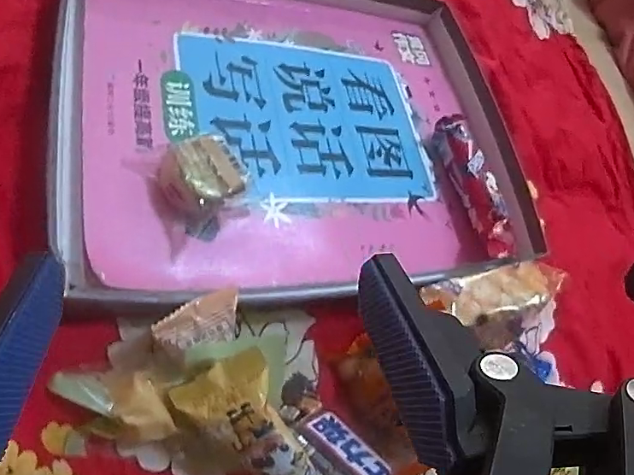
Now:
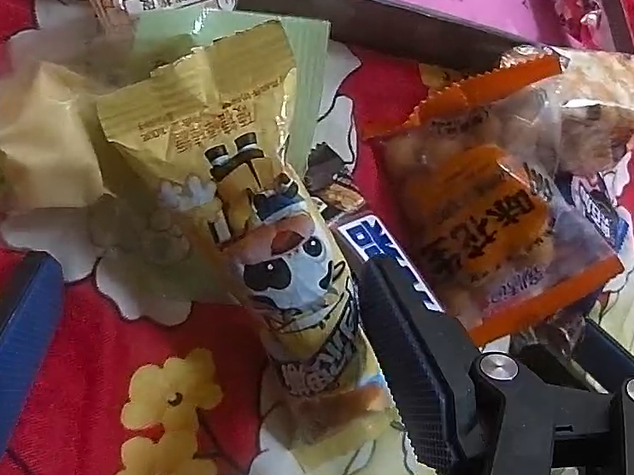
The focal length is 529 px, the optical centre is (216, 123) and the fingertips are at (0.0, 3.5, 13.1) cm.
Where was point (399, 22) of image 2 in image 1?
[340, 296]
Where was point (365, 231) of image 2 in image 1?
[324, 424]
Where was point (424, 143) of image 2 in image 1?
[361, 362]
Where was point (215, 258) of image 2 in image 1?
[236, 456]
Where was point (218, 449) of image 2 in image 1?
out of view
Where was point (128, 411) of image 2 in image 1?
out of view
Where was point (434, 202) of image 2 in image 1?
[370, 396]
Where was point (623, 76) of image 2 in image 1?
[509, 285]
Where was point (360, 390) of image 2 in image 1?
out of view
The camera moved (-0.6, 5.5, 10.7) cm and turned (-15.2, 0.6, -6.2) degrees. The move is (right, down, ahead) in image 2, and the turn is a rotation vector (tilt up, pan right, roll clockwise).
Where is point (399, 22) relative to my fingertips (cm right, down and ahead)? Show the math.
Match in image 1: (340, 296)
Lens distortion: too large to triangulate
Estimated depth ~ 15.0 cm
Right of the camera ~ 5.5 cm
Down from the camera ~ -3.0 cm
From the fingertips = (right, down, depth) - fingertips = (5.5, -3.0, 15.0) - (0.0, 3.5, 13.1) = (5.5, -6.5, 1.9) cm
Between the fingers? no
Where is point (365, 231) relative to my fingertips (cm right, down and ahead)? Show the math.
Match in image 1: (324, 424)
Lens distortion: too large to triangulate
Estimated depth ~ 14.2 cm
Right of the camera ~ 4.2 cm
Down from the camera ~ 3.0 cm
From the fingertips = (right, down, depth) - fingertips = (4.2, 3.0, 14.2) - (0.0, 3.5, 13.1) = (4.2, -0.5, 1.1) cm
Between the fingers? maybe
